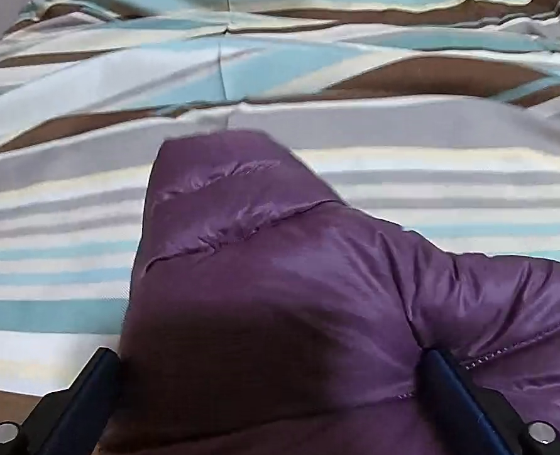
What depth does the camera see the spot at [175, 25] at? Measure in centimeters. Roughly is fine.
47 cm
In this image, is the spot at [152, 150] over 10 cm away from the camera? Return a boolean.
true
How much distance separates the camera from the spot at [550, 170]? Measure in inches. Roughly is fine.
8 in
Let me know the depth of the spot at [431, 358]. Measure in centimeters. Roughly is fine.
10 cm
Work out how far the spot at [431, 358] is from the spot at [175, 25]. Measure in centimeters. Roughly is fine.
52 cm
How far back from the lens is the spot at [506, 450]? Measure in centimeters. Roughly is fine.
6 cm
